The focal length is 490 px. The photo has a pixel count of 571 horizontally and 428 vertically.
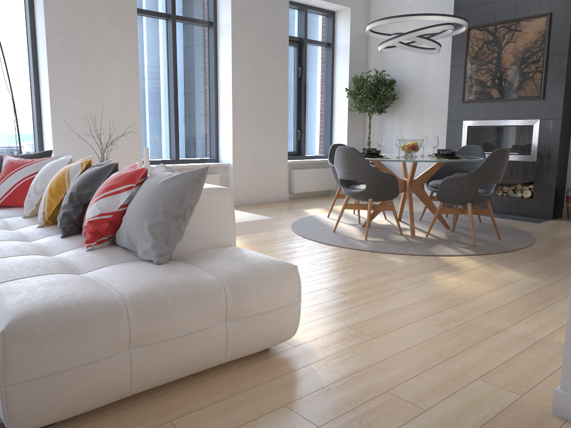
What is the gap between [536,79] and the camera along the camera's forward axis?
5966 millimetres

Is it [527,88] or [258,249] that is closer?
[258,249]

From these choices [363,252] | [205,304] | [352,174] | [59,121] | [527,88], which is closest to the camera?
[205,304]

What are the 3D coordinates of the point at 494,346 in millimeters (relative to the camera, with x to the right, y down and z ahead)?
(1001, 635, 2370)

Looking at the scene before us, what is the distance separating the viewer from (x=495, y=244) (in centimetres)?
457

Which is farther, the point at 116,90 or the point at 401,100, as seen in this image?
the point at 401,100

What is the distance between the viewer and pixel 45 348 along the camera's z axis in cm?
156

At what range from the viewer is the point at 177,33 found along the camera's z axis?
6493 millimetres

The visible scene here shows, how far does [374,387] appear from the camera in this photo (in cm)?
197

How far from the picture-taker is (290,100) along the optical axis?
7903mm

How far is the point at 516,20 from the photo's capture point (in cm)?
606

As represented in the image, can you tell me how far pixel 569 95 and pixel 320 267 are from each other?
416 cm

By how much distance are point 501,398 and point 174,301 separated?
1.31 m

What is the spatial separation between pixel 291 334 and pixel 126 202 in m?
1.03

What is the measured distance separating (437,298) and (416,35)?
2.79 meters

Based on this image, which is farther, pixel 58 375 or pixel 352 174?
pixel 352 174

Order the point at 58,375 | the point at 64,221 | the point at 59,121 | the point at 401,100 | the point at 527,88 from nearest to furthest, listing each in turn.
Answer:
the point at 58,375
the point at 64,221
the point at 59,121
the point at 527,88
the point at 401,100

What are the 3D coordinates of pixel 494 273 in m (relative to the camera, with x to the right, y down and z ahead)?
(1.53, 0.44, 3.62)

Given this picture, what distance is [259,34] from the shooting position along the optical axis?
6784mm

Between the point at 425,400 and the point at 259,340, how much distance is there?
0.72 m

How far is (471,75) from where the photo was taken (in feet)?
21.6

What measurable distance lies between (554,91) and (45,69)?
5725mm

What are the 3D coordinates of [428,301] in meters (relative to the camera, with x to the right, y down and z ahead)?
(0.87, 0.53, 3.00)
